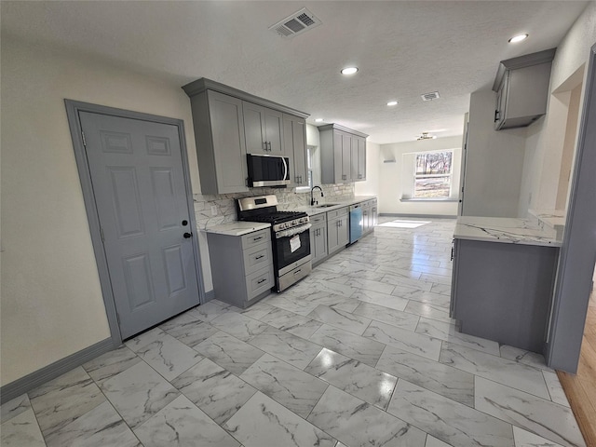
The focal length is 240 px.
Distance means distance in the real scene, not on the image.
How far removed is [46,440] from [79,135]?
211 centimetres

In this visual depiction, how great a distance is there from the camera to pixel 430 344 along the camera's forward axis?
2.08 metres

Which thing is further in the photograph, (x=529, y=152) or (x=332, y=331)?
(x=529, y=152)

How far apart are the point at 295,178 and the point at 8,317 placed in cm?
327

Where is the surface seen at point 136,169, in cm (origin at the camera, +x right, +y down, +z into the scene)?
(-155, -52, 233)

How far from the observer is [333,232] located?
4.44 meters

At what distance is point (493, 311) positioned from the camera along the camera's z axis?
206 cm

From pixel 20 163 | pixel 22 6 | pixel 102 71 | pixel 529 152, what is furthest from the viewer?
pixel 529 152

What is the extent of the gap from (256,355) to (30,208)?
2055 mm

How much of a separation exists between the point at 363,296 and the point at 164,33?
3.10 metres

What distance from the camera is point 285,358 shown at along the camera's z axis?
1992mm

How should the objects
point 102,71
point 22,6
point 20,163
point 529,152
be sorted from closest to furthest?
point 22,6, point 20,163, point 102,71, point 529,152

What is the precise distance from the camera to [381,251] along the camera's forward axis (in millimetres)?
4672

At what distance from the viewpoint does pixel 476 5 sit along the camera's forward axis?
1.57 m

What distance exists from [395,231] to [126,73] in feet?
19.6

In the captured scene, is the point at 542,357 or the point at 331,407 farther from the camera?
the point at 542,357

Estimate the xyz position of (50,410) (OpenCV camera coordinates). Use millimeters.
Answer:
(-1694, 1279, 1658)

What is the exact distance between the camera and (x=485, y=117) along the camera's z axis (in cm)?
320

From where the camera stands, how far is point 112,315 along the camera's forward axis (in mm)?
2227

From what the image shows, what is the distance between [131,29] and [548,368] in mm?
3796

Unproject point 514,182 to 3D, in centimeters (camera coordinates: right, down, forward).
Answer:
(276, -52, 309)

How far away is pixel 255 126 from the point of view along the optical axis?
3123 mm

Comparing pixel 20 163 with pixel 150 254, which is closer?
pixel 20 163
